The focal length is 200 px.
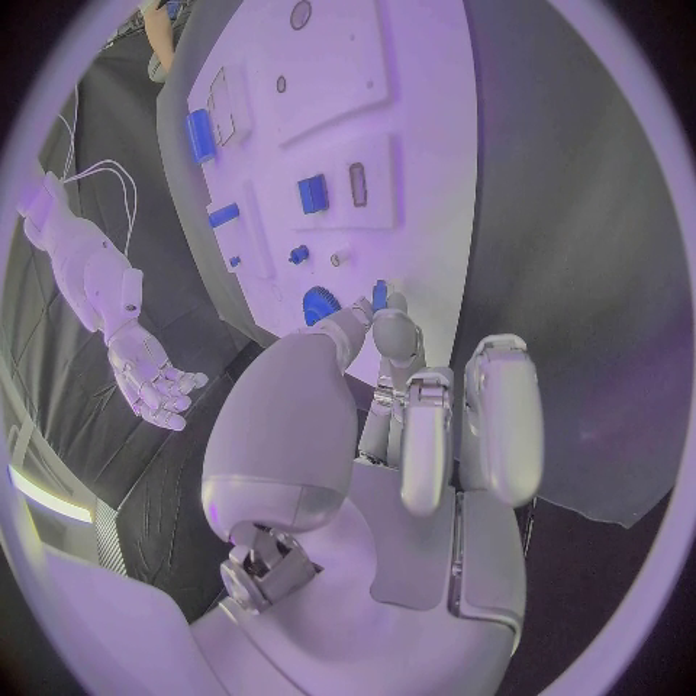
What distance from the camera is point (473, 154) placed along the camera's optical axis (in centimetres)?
7.5

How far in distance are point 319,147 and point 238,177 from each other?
0.149 meters

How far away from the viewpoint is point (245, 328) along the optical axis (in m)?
0.503

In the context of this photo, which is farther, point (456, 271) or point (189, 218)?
point (189, 218)

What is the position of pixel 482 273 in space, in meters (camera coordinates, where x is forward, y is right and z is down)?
(0.112, 0.090, -0.043)

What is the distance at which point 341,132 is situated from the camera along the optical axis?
0.108 metres

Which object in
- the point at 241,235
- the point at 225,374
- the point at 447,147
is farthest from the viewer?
the point at 225,374

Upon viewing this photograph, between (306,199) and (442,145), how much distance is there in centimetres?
10.0

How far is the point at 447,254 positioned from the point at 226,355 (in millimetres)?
1514

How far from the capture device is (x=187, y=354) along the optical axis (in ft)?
3.243

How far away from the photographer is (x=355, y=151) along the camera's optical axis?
0.107 metres

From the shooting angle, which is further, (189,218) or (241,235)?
(189,218)

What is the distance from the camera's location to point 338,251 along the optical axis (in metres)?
0.162

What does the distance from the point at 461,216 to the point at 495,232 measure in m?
0.023

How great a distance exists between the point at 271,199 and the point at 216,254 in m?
0.300

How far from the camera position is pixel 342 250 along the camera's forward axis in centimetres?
16.5

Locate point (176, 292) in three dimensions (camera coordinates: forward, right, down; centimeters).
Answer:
(84.8, -100.6, -27.5)

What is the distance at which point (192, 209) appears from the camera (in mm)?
343

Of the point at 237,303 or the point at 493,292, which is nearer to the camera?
the point at 493,292

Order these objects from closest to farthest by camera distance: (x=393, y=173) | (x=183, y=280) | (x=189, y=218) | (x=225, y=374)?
1. (x=393, y=173)
2. (x=189, y=218)
3. (x=183, y=280)
4. (x=225, y=374)

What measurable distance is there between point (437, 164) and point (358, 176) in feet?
0.174

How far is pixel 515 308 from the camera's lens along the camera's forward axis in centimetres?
10.7

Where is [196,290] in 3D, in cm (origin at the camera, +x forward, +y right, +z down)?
(96.3, -94.4, -29.9)
